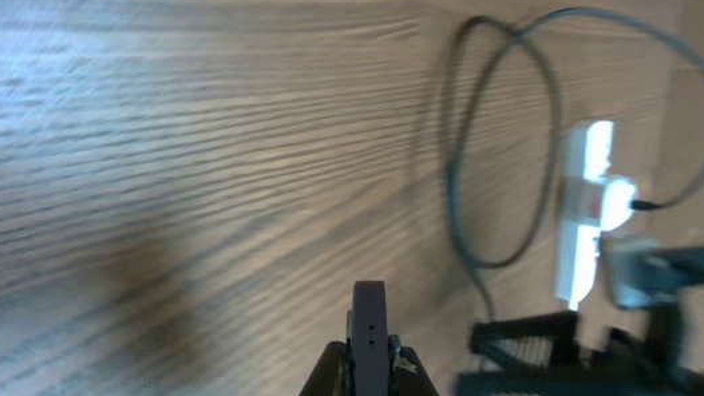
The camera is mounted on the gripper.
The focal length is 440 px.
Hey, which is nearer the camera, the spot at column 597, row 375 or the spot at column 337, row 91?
The spot at column 597, row 375.

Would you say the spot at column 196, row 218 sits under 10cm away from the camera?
No.

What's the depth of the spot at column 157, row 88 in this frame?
17.3cm.

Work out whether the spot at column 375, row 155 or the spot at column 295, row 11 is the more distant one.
The spot at column 375, row 155.

